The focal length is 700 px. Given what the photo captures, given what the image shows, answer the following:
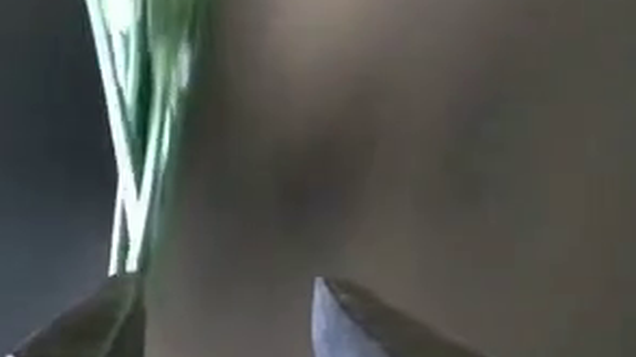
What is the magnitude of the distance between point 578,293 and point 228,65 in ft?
0.253

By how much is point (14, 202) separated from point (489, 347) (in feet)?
0.302

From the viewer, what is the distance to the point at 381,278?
132mm

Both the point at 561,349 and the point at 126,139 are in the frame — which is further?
the point at 561,349

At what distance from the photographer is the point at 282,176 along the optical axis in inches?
4.88

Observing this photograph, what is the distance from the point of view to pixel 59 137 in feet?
0.375

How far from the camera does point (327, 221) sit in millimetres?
128

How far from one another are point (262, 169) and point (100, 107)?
0.098ft

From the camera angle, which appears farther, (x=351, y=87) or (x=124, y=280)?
(x=351, y=87)

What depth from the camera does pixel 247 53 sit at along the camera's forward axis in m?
0.117

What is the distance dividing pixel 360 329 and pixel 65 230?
0.059 metres

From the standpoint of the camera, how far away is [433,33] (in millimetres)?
122

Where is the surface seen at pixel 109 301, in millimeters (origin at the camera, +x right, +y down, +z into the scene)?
(-27, 16, 86)

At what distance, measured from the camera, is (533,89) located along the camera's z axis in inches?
5.04

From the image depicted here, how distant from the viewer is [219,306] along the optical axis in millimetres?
128

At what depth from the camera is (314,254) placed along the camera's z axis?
0.129 m

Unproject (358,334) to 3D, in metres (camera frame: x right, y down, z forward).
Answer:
(0.004, 0.019, 0.087)

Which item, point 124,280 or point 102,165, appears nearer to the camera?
point 124,280

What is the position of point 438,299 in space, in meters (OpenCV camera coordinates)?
(0.021, 0.022, 0.136)

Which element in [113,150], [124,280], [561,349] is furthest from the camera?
[561,349]

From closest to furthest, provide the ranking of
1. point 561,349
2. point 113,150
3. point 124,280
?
point 124,280 < point 113,150 < point 561,349

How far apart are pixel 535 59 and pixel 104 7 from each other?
72 millimetres

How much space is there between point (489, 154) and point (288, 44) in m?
0.040
